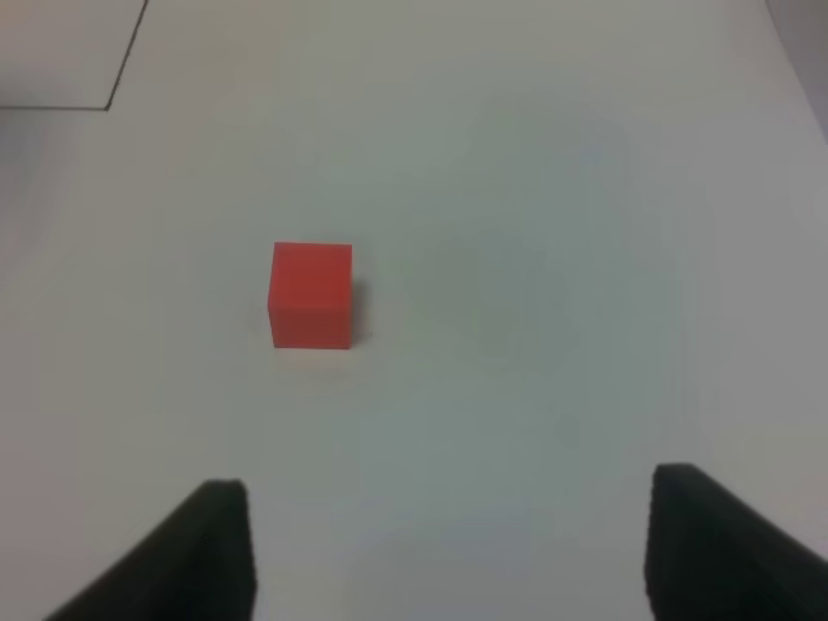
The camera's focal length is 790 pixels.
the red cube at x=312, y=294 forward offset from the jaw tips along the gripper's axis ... 262 millimetres
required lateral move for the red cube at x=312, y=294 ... left
